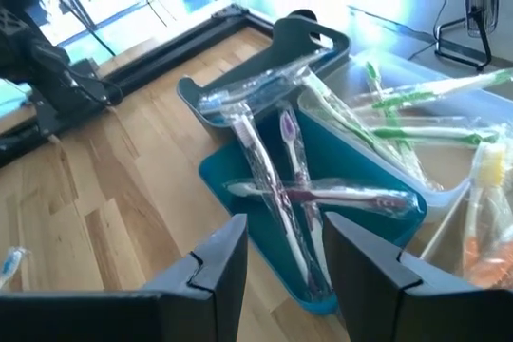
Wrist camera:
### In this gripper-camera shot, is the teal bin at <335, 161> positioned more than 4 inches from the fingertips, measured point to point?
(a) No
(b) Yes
b

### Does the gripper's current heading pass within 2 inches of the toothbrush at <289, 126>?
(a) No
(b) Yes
b

